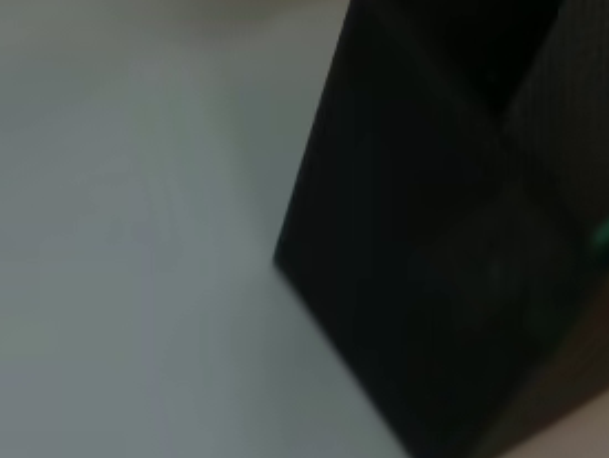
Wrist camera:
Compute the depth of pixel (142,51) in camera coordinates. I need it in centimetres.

Pixel (142,51) sits about 35.3 cm away.

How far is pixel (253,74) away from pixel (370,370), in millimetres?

Straight line: 93 mm.

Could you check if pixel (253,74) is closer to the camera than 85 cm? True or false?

True.

